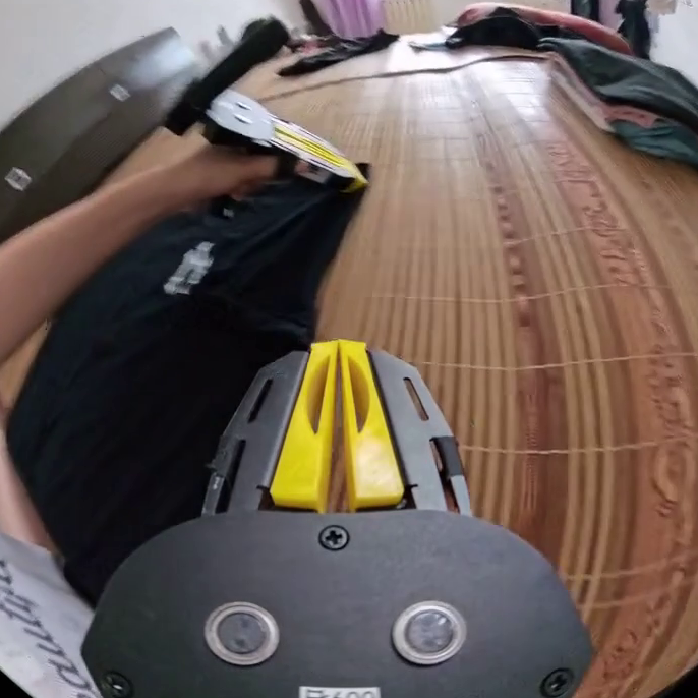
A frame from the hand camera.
**Question:** Next, the distance between pixel (568, 216) and pixel (461, 73). (in millimeters)
**Answer:** 706 millimetres

**Question:** What depth does the camera see pixel (461, 73) at in millimeters?
**Answer:** 558 millimetres

**Question:** Estimate how far from the lens pixel (363, 324) is. (in millimeters)
**Answer:** 326 millimetres

**Question:** the camera and pixel (539, 284) more than 200 millimetres apart? Write 1 for yes and 0 for no.
**Answer:** 1

**Question:** what's the real distance pixel (292, 279) to pixel (402, 227)
(in millimeters)
**Answer:** 171 millimetres

**Question:** Distance of pixel (292, 279) from camera < 710 millimetres? Write 1 for yes and 0 for no.
**Answer:** 1

**Question:** i need the depth for pixel (402, 227)
(in millimeters)
**Answer:** 374 millimetres

**Question:** How far is pixel (168, 402) from where the picture was taken in millimeters?
**Answer:** 336 millimetres

